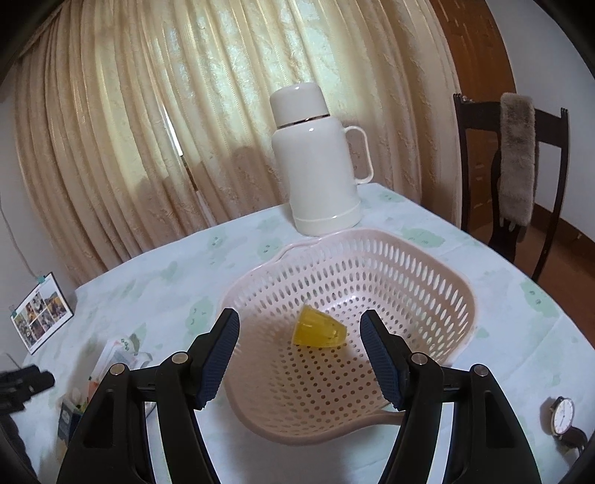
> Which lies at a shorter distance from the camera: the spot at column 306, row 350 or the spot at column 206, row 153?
The spot at column 306, row 350.
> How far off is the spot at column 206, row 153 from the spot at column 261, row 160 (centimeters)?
23.0 cm.
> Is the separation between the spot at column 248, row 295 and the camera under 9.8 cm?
No.
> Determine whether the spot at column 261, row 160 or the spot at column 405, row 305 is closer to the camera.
The spot at column 405, row 305.
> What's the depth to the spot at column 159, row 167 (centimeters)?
73.4 cm.
